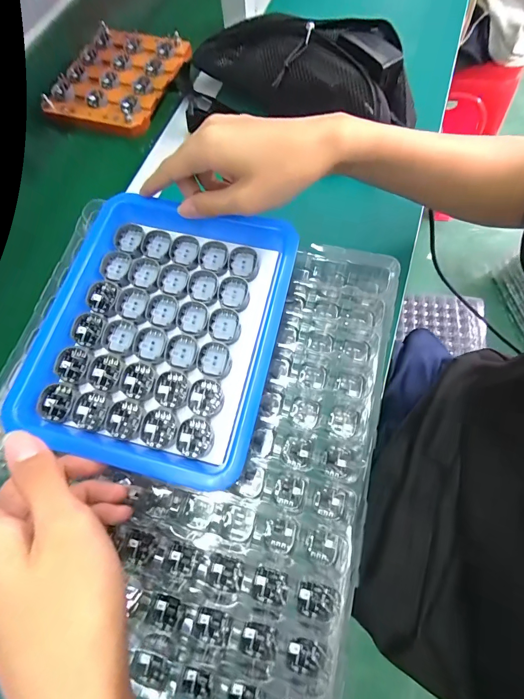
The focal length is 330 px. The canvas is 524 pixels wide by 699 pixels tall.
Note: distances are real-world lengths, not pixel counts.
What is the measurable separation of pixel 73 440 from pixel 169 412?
2.55 inches

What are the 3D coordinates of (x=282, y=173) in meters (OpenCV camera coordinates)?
(0.015, -0.124, 0.235)

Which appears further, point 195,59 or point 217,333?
point 195,59

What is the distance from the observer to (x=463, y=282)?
1113 mm

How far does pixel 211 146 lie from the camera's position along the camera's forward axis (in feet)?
0.753

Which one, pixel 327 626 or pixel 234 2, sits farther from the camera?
pixel 234 2

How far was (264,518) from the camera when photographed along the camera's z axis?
0.264 metres

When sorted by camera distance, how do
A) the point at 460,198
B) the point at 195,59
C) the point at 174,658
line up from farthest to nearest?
the point at 195,59, the point at 460,198, the point at 174,658

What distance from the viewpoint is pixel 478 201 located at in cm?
29.4

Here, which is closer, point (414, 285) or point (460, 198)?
point (460, 198)

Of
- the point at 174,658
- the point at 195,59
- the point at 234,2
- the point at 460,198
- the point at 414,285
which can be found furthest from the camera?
the point at 414,285

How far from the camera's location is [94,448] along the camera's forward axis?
225mm

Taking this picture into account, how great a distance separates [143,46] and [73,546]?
63.4cm

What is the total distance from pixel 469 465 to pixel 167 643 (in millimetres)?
295

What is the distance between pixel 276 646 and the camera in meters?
0.224

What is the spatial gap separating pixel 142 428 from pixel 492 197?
0.347 meters

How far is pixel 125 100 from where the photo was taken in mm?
438

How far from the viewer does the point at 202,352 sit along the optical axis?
0.861ft

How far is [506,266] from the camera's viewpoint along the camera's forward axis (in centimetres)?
103.3

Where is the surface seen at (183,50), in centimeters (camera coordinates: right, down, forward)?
(-11.4, -43.3, 48.3)

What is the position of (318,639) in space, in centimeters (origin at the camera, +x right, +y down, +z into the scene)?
(3.8, 19.3, 22.2)

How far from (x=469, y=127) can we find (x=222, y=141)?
111.3 centimetres

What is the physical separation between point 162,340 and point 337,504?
0.194 metres
